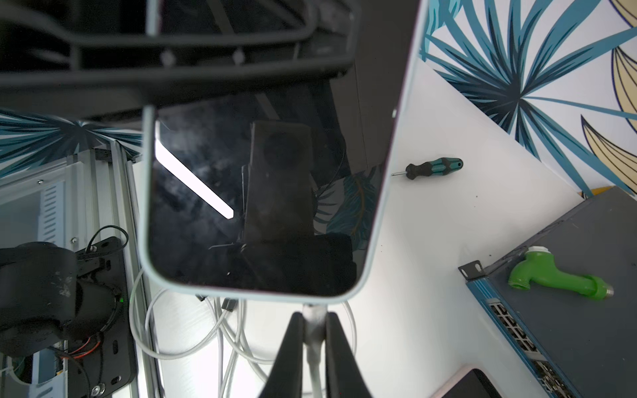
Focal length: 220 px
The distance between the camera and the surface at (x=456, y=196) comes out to 39.9 cm.
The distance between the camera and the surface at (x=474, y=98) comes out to 51.6 cm.
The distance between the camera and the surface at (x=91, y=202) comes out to 39.6 cm.
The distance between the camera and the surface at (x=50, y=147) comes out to 42.1 cm.
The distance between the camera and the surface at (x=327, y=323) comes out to 8.5 cm.
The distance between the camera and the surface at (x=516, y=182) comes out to 41.1 cm.
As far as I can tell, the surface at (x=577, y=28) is 34.2 cm from the camera.
